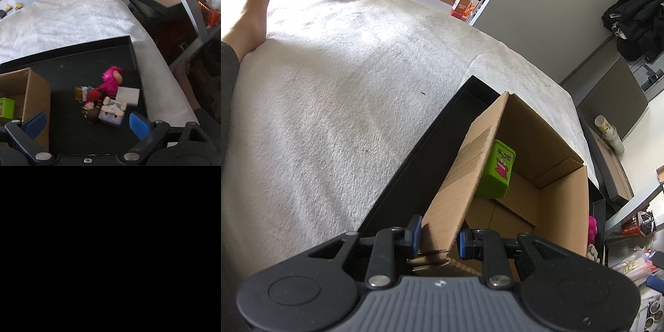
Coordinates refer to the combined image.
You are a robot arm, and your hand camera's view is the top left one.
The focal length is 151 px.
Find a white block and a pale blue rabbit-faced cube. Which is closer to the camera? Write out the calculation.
White block: pixel (128, 95), depth ~ 28.1 cm
Pale blue rabbit-faced cube: pixel (113, 112), depth ~ 25.4 cm
Compare the depths: 25.4 < 28.1
Closer to the camera: pale blue rabbit-faced cube
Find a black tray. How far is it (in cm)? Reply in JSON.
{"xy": [63, 59], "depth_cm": 39.0}
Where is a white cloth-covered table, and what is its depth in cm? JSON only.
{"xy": [51, 24], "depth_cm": 50.4}
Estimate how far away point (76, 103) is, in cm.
32.0
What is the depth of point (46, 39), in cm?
46.8
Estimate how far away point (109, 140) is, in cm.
26.6
